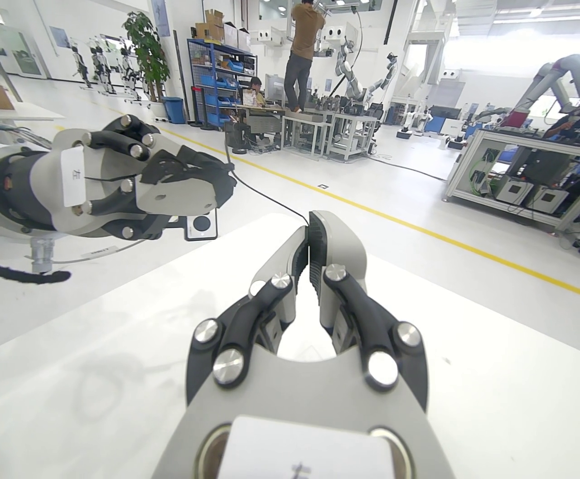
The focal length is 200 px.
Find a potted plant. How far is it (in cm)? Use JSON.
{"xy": [139, 29], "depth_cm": 375.7}
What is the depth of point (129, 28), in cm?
375.3
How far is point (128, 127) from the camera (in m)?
0.140
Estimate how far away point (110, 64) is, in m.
4.839
